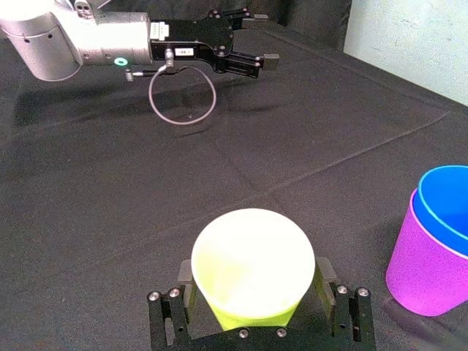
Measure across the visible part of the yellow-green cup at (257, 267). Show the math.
True size ≈ 6.4 cm
Endpoints: (193, 272), (315, 263)
Apparent size = √((315 − 193)² + (272 − 263)²) = 122 px
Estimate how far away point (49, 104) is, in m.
0.460
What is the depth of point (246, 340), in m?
0.118
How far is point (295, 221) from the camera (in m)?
0.268
